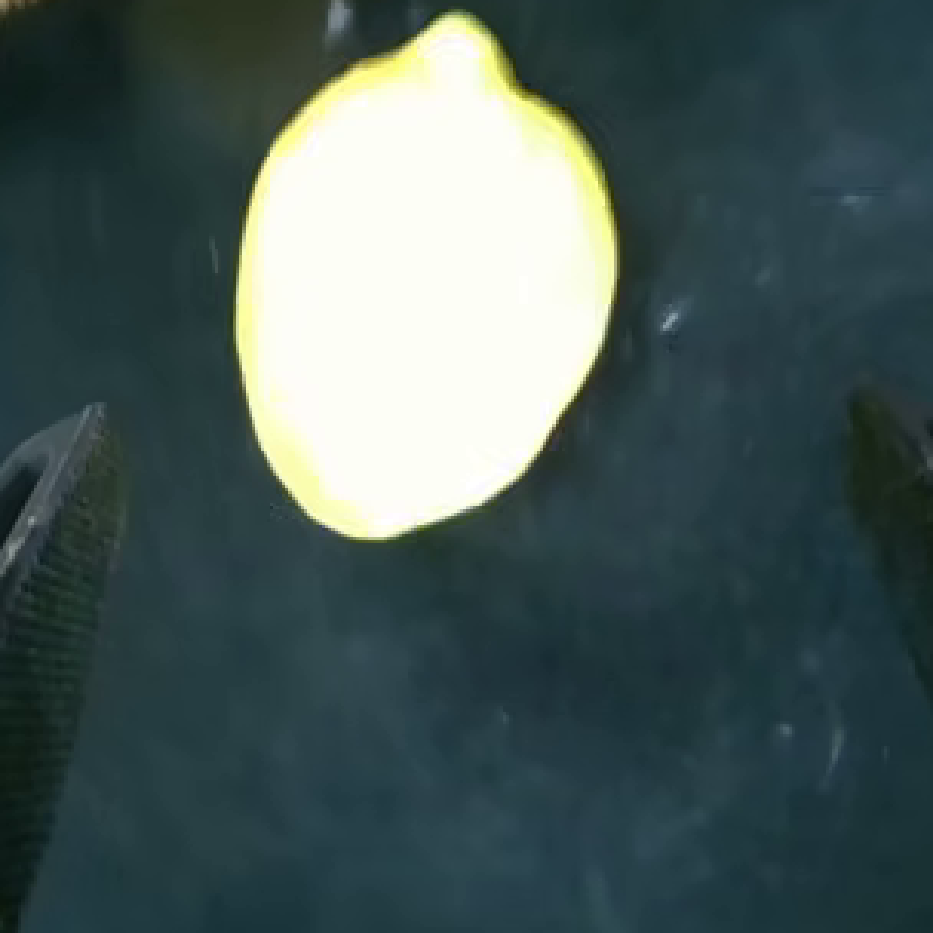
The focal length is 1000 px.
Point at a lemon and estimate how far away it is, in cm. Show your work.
Pixel: (425, 274)
Endpoints: (256, 433), (583, 136)
Span in pixels = √((583 − 256)² + (433 − 136)²) = 442 px
Physical span ≈ 7.3 cm
Distance from the camera = focal length × physical span ÷ span in pixels = 1000 × 7.3 ÷ 442 = 16.5 cm
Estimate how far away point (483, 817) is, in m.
0.236
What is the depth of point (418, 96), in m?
0.150
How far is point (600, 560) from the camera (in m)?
0.221
